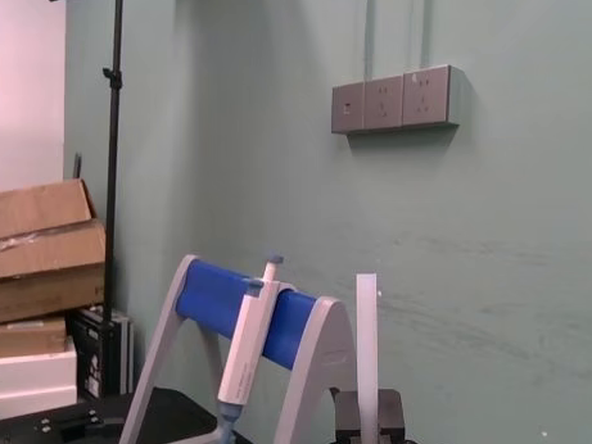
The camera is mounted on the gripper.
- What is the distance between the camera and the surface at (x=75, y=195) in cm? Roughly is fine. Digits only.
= 182
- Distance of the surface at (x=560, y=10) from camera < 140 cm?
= yes
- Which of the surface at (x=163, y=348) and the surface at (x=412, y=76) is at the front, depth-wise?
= surface at (x=163, y=348)
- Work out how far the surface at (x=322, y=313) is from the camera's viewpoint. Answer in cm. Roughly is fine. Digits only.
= 44
